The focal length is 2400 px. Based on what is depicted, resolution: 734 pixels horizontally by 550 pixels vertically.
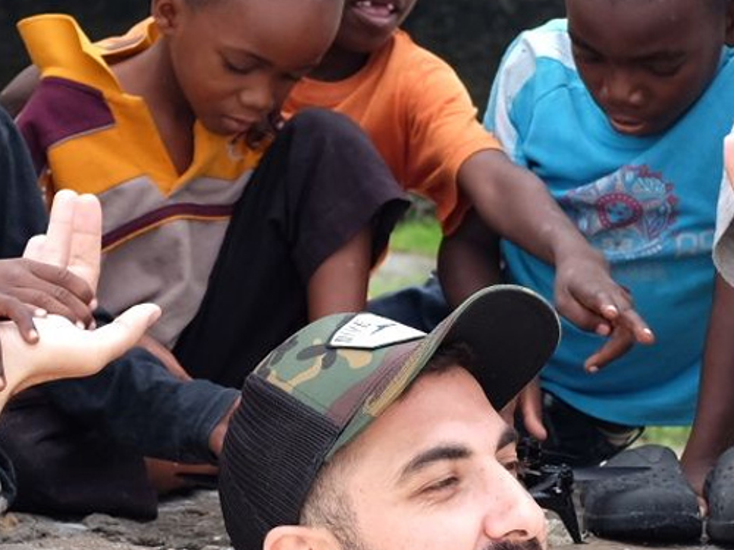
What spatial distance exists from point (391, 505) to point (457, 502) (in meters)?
0.06

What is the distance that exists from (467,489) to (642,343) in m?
1.26

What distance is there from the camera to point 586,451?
393 centimetres

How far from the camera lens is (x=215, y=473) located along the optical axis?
3.57 meters

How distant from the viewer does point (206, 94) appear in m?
3.55

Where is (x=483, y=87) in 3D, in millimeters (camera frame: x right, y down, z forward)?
(582, -935, 12018)

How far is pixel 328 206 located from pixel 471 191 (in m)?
0.30

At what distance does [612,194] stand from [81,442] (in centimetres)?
96

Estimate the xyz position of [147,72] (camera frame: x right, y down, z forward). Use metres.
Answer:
(-0.34, -0.31, 3.69)

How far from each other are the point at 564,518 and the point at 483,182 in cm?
63

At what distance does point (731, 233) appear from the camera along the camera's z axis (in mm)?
3113

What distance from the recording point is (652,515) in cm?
311

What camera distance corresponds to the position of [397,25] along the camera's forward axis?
406 cm

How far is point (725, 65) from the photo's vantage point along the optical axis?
381 cm

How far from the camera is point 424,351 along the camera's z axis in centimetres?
230

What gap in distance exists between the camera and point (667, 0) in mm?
3574

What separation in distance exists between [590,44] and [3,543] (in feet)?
3.95

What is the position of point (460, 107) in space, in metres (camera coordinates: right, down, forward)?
(0.15, -0.27, 3.90)
